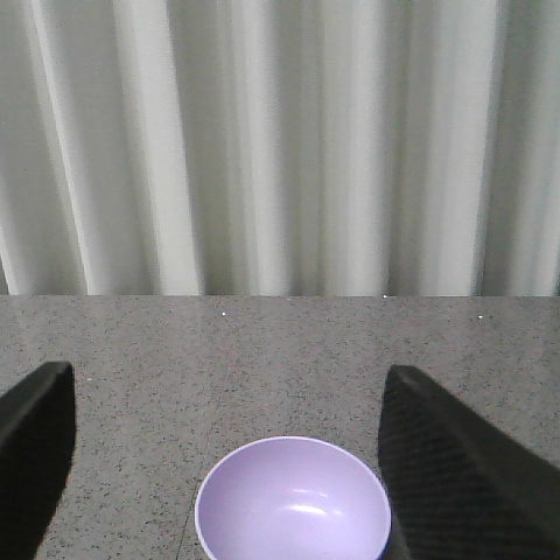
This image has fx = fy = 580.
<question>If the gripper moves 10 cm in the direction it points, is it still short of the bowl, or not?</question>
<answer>Yes</answer>
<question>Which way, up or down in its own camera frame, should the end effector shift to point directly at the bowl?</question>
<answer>Go down.</answer>
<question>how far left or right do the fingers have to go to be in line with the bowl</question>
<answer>From here, 4.6 cm to the right.</answer>
